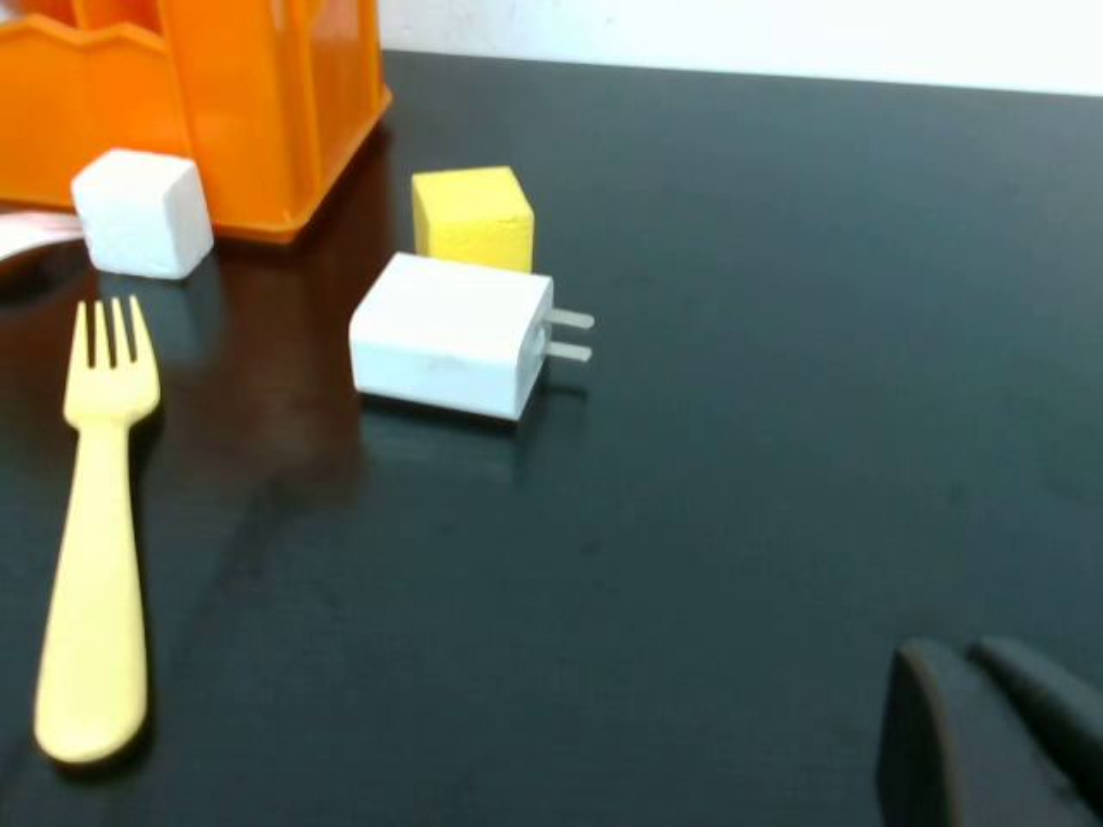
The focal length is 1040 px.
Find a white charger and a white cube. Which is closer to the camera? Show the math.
White charger: at (445, 335), depth ~ 31.8 cm
White cube: at (140, 202), depth ~ 36.2 cm
Compare the depths: 31.8 < 36.2
Closer: white charger
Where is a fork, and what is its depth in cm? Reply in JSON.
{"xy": [90, 702], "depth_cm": 23.3}
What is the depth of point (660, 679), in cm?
25.8
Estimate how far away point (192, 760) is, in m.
0.234
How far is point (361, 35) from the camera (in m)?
0.441
